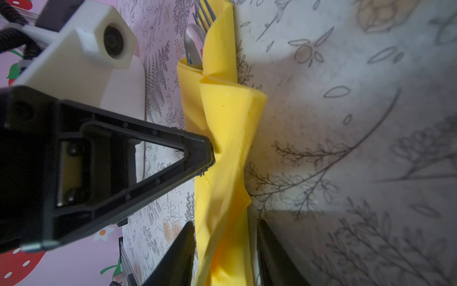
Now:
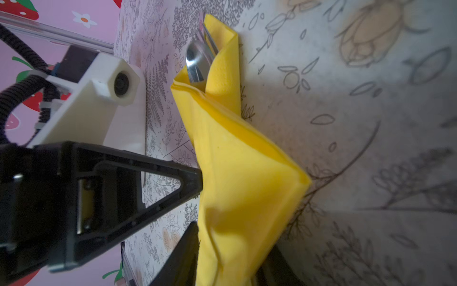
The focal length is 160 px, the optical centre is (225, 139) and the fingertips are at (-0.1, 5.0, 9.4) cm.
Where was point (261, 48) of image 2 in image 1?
[270, 23]
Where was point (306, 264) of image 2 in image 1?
[317, 243]
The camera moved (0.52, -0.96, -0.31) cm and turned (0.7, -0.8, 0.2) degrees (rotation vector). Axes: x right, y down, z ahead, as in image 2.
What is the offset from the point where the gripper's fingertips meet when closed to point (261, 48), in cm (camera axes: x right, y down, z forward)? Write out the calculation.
Same point in image 1: (270, 23)
Lens distortion: small, but non-square pixels can throw off triangulation
Depth by eye ≈ 9.1 cm
Right of the camera ≈ 2.0 cm
Down from the camera ≈ -4.8 cm
Offset = (right, down, depth) - fingertips = (2.0, -4.8, 9.1) - (-0.1, 5.0, 9.4) = (2.1, -9.8, -0.3) cm
Would closing now pinch that exact spot? no
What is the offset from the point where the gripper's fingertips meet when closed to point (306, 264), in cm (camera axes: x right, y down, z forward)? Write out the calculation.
Same point in image 1: (317, 243)
Lens distortion: small, but non-square pixels can throw off triangulation
Depth by eye ≈ 7.5 cm
Right of the camera ≈ 3.8 cm
Down from the camera ≈ 5.5 cm
Offset = (right, down, depth) - fingertips = (3.8, 5.5, 7.5) - (-0.1, 5.0, 9.4) = (3.9, 0.5, -1.9) cm
Would closing now pinch that exact spot? maybe
